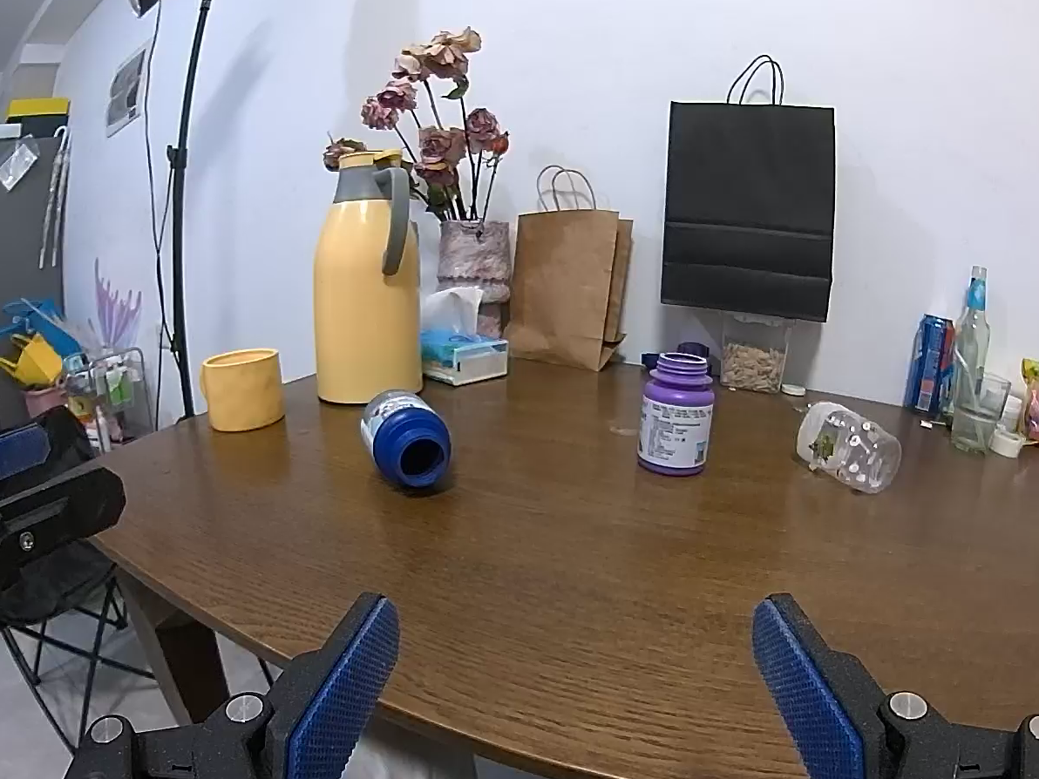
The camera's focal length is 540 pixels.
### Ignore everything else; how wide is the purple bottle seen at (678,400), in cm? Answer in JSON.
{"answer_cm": 6}

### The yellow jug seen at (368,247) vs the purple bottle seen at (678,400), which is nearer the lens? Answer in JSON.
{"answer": "purple bottle"}

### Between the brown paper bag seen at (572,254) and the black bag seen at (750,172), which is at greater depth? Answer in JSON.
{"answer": "brown paper bag"}

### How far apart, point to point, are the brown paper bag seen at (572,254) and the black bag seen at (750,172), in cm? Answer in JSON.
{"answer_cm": 32}

